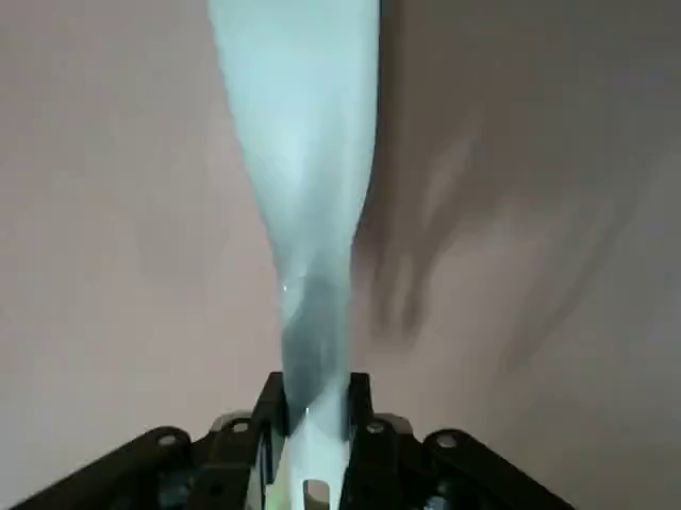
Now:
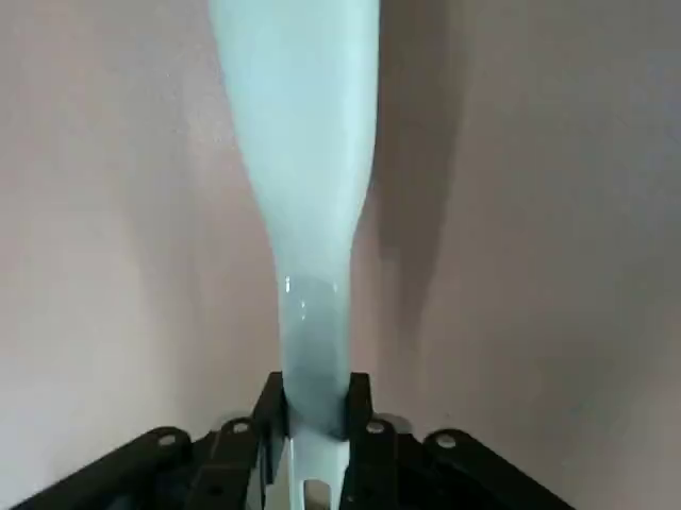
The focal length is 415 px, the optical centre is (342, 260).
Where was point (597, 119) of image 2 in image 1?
out of view
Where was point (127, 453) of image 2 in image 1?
on the gripper
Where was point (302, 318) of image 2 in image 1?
moved
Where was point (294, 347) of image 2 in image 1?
moved
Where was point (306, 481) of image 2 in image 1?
moved
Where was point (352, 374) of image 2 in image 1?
on the gripper
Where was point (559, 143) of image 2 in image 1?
out of view
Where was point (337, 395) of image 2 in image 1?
moved
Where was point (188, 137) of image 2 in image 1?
out of view
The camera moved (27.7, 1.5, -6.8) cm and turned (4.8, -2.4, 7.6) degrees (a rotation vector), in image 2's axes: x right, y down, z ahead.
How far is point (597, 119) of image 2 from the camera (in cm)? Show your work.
In image 1: out of view, so can't triangulate
Estimated depth ~ 18.3 cm
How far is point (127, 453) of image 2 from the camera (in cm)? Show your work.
In image 1: it moves with the camera, so can't triangulate
Estimated depth ~ 9.8 cm
